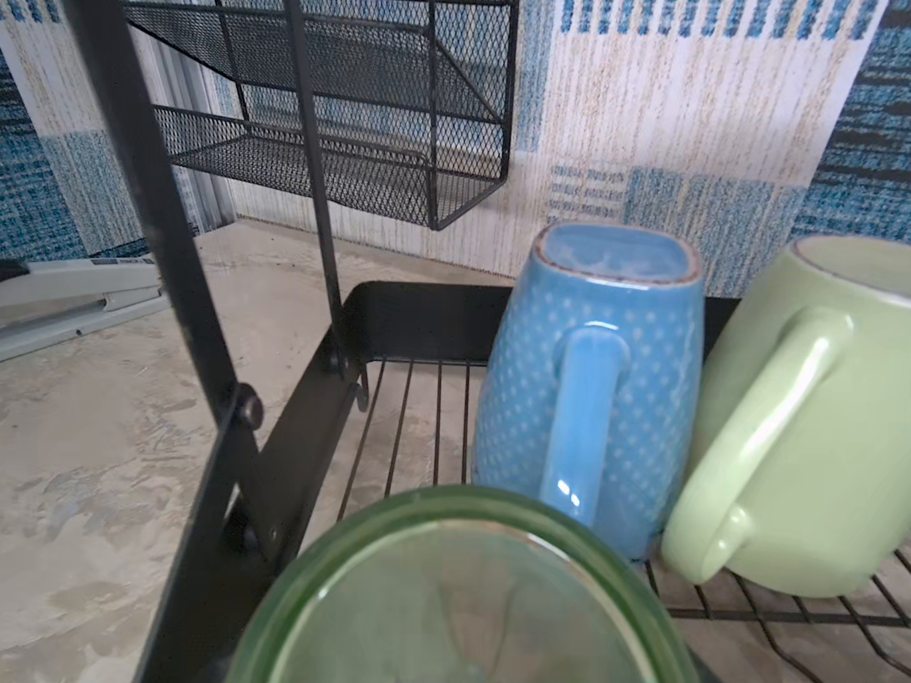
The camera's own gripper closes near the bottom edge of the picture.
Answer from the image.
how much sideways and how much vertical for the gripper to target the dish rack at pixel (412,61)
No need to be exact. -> left: 2 inches, then up: 6 inches
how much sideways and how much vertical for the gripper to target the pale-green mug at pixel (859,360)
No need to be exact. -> right: 4 inches, then up: 2 inches
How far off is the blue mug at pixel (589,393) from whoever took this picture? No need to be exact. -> approx. 5 inches
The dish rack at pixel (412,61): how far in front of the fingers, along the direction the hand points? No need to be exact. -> approx. 16 inches
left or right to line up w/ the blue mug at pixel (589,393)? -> right
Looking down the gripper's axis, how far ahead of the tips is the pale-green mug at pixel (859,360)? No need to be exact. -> approx. 2 inches
